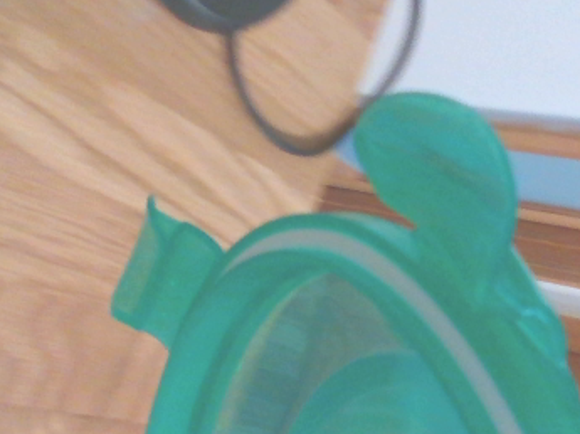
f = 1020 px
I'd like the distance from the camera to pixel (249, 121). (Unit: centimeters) 56.0cm
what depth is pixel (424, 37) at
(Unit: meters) 0.776m
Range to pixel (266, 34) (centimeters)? 55.8cm
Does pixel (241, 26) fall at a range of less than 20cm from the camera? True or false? false
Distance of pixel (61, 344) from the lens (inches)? 19.0in
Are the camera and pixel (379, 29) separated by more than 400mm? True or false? true
